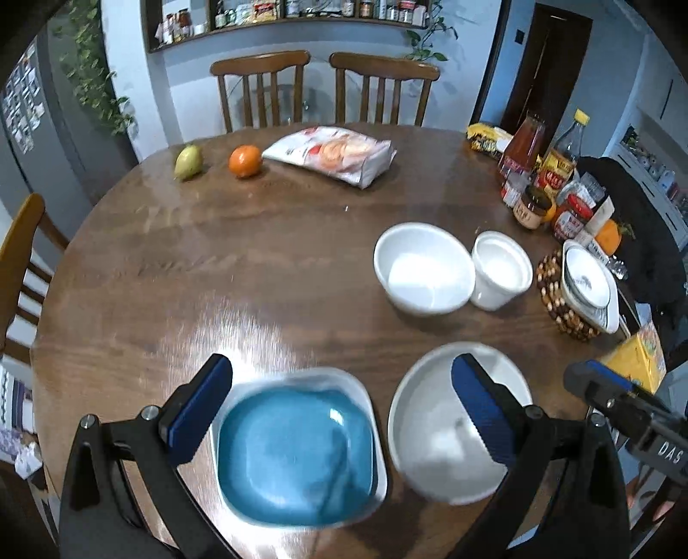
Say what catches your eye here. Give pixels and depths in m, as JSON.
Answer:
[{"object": "blue plate", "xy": [297, 447], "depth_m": 0.201}]

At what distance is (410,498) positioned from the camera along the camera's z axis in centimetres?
18.5

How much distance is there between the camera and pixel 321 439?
207 millimetres

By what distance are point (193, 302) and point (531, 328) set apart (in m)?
0.447

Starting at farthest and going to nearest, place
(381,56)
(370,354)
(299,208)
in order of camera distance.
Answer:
(381,56)
(299,208)
(370,354)

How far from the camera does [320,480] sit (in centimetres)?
18.4

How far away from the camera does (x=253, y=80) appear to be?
2.961 ft

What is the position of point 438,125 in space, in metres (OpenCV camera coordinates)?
(0.570, -0.960, 1.349)

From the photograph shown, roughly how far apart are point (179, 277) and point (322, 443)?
0.274 m

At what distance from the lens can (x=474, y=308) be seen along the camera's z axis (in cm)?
30.8

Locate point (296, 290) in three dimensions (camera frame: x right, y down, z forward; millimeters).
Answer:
(-58, 11, 308)

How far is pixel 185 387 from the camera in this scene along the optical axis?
78 mm

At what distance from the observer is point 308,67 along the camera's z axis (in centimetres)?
99.8

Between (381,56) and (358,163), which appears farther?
(381,56)

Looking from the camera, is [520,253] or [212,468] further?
[520,253]

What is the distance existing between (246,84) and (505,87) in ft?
10.339

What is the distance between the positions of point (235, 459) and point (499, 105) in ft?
12.696

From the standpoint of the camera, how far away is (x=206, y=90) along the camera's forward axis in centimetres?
97.2
